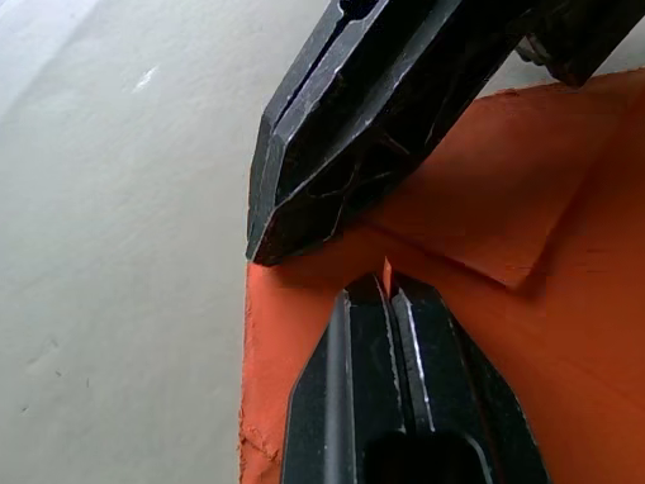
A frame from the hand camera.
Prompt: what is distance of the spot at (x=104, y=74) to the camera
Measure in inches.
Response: approximately 6.8 in

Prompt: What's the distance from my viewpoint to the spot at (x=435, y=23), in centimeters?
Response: approximately 7.7 cm

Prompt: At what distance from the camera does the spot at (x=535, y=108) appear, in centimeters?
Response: approximately 11.3 cm

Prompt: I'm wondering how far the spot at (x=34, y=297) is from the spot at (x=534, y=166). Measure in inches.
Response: approximately 4.8 in

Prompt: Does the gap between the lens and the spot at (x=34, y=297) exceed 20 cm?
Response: no

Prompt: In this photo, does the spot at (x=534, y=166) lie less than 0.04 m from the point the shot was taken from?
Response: no

